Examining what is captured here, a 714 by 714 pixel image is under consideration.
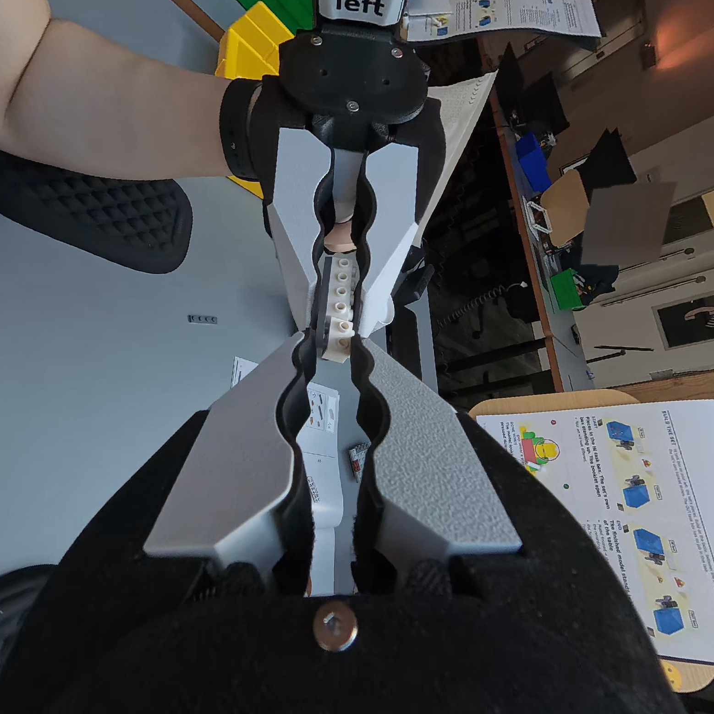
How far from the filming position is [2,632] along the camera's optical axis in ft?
0.735

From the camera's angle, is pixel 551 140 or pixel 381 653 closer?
pixel 381 653

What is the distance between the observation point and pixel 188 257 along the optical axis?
424 millimetres

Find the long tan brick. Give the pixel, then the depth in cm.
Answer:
(342, 284), 15.9 cm

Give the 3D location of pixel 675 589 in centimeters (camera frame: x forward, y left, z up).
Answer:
(42.8, -36.1, -26.6)

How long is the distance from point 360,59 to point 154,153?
19.1 cm

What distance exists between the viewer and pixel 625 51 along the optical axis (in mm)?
5103

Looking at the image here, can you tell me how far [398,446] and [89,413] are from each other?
1.092ft

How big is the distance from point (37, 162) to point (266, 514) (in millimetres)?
403

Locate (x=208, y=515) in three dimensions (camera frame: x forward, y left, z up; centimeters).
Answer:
(6.7, 2.8, -3.0)

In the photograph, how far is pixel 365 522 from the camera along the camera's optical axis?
0.079m

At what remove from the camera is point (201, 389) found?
39.4 centimetres

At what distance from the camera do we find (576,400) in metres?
0.534

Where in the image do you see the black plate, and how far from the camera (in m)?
(321, 310), 0.154 m

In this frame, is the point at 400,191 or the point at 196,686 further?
the point at 400,191

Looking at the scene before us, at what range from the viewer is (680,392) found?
2261 mm

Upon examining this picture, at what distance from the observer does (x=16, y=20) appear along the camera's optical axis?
9.47 inches

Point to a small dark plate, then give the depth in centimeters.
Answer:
(202, 319), 41.5 centimeters

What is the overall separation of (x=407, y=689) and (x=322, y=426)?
48.0 cm

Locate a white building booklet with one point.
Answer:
[320,410]

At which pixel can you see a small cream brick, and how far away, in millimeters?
(339, 337), 148 millimeters

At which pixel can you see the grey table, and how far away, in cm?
[68,381], 30.4 cm
